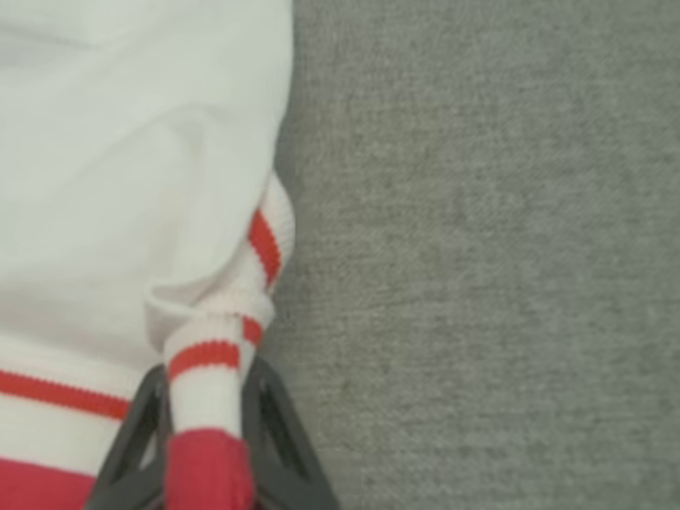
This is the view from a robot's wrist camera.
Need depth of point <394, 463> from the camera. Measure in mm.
97 mm from the camera.

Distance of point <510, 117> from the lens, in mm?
Depth: 137 mm.

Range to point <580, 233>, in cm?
Maybe 12.1 cm.

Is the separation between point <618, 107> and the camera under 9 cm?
no

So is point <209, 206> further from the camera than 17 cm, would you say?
no

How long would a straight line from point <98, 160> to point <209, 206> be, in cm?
Roughly 2.7 cm.

